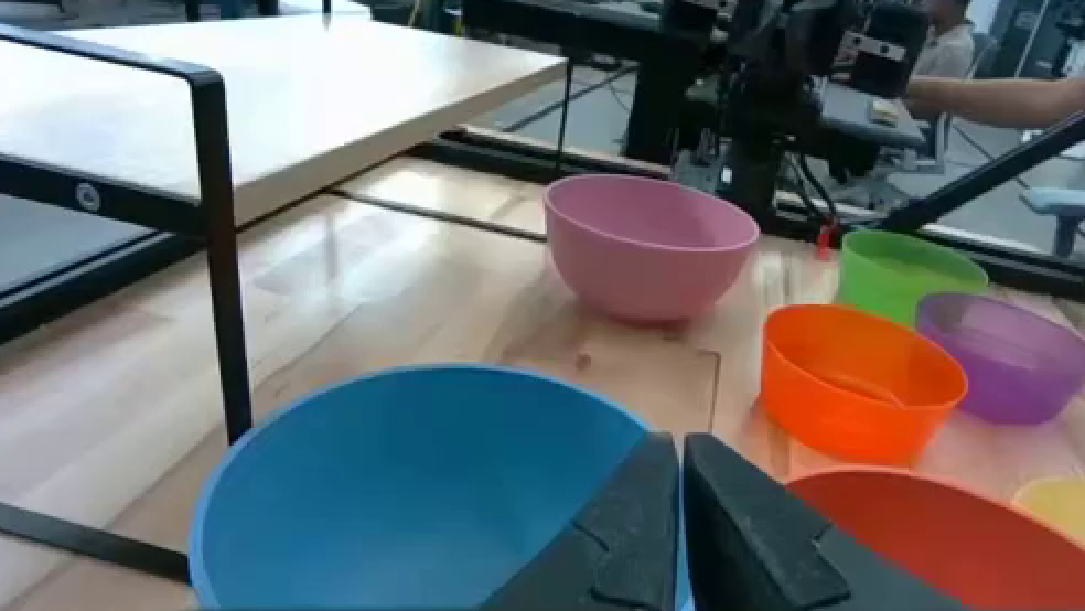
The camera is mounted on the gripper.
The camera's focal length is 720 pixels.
(1) Looking at the picture, what's the actual width of the orange bowl at (x=841, y=349)?
[1] 0.05 m
[2] 0.02 m
[3] 0.10 m
Solution: 3
(2) distance camera the orange bowl at (x=841, y=349)
[1] 0.33 m
[2] 0.47 m
[3] 0.17 m
[4] 0.24 m
Solution: 2
(3) What's the z-distance of the blue bowl at (x=391, y=497) from the camera?
[1] 0.17 m
[2] 0.27 m
Solution: 2
